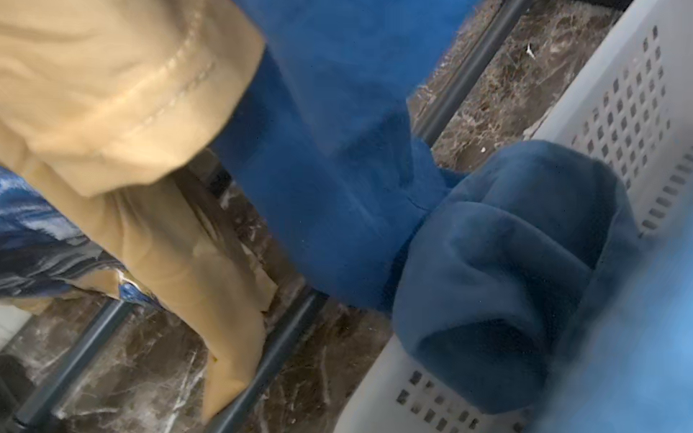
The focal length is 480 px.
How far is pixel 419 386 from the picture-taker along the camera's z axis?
0.225 meters

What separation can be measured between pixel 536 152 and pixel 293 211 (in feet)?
0.401

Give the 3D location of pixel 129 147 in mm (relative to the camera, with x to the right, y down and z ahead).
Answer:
(-45, -13, 118)

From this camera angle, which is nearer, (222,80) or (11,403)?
(222,80)

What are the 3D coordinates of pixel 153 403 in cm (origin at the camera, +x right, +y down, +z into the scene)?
(-14.7, 14.1, 41.3)

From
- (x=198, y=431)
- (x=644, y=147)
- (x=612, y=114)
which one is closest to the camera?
(x=612, y=114)

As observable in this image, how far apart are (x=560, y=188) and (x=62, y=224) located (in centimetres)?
26.4

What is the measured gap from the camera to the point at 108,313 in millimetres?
437

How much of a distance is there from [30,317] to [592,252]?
0.555 m

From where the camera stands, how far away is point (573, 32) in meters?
0.403

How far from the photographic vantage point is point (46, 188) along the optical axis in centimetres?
16.9

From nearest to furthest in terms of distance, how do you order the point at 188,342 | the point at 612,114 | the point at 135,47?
the point at 135,47 → the point at 612,114 → the point at 188,342

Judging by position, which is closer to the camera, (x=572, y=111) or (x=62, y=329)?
(x=572, y=111)

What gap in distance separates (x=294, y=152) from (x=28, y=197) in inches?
5.52

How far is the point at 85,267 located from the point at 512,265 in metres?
0.290

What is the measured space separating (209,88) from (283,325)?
9.85 inches

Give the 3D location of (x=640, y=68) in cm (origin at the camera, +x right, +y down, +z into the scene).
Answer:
(17.4, -8.2, 26.3)

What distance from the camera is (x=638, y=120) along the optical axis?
0.278m

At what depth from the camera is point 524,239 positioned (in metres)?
0.221

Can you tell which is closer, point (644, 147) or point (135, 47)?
point (135, 47)

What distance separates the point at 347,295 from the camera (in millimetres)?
266

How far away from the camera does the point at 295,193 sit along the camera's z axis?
0.222 meters

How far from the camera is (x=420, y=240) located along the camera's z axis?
252 millimetres
